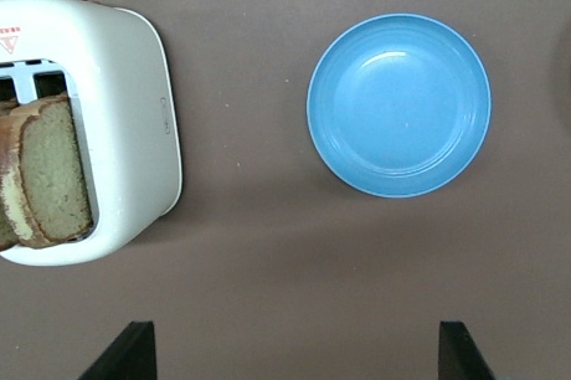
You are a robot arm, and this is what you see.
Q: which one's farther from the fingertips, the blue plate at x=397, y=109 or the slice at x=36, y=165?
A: blue plate
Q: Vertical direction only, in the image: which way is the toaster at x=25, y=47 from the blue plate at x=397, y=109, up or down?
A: up
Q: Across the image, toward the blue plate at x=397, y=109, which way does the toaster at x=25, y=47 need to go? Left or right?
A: right
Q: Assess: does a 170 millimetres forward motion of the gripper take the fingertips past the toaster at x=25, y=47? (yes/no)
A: No
